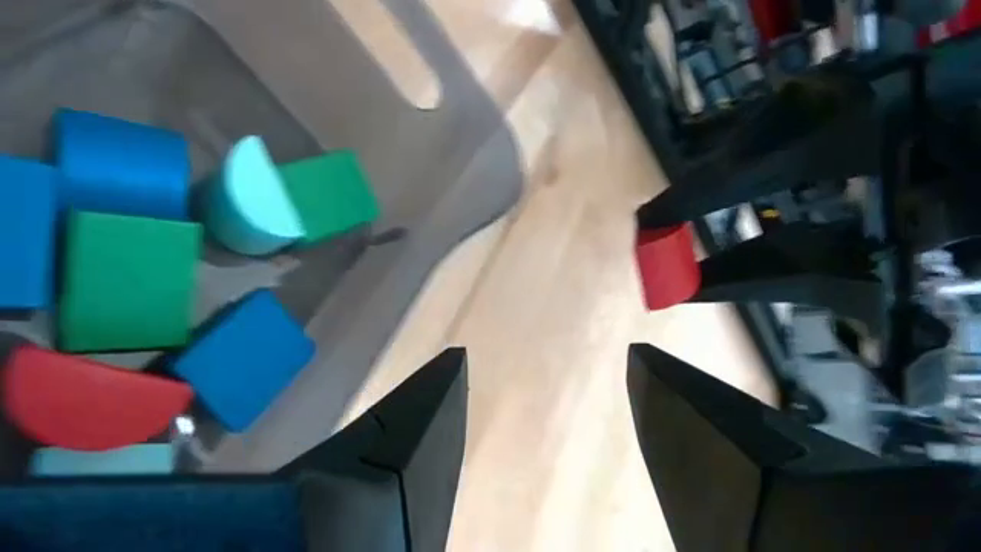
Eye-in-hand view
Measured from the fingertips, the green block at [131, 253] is 11.4 cm away.
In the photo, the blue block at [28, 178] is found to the left of the gripper.
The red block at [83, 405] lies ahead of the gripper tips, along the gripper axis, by 0.6 cm.
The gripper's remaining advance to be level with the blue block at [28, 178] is 2.6 cm.
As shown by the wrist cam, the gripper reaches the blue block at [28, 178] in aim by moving up.
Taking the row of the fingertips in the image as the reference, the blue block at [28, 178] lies above it.
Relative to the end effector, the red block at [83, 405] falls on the left.
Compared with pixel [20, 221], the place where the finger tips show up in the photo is lower.
